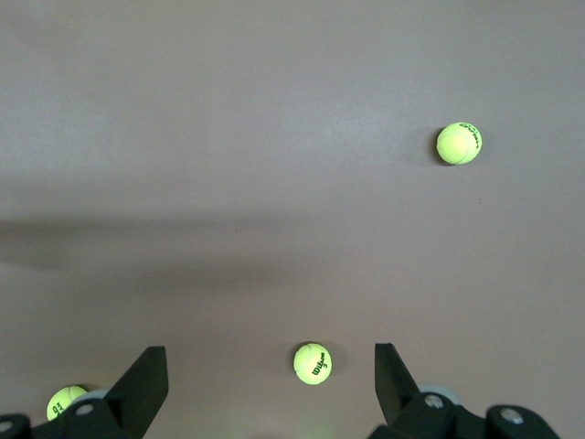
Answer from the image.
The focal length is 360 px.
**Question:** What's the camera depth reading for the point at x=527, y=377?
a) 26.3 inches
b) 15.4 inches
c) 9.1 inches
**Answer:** a

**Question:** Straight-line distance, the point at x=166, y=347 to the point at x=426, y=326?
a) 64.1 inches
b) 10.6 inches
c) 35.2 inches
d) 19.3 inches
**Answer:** d

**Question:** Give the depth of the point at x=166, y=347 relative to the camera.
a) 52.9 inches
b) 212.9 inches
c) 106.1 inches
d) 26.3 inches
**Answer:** d

